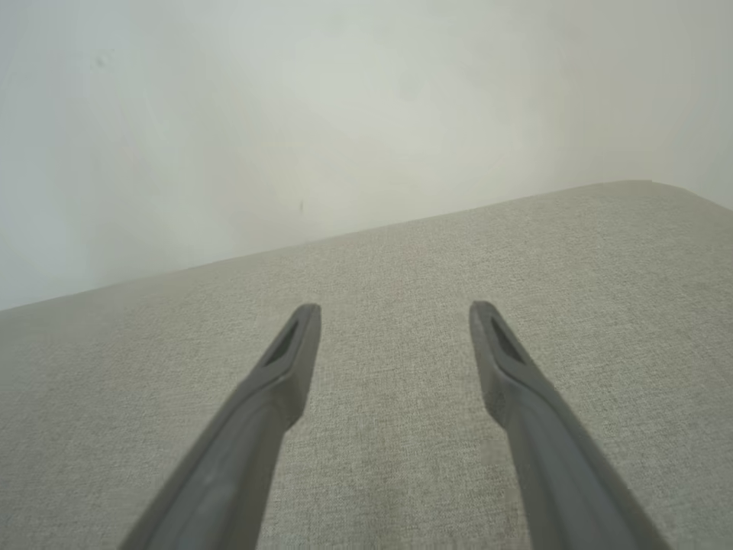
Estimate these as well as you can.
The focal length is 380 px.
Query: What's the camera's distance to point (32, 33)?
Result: Around 521 mm.
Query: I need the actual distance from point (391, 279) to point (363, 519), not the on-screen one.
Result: Around 191 mm.
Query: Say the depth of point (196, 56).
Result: Around 524 mm.
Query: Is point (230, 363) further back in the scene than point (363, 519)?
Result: Yes.
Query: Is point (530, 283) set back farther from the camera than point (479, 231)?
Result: No.
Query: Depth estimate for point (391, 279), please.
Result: Around 315 mm.
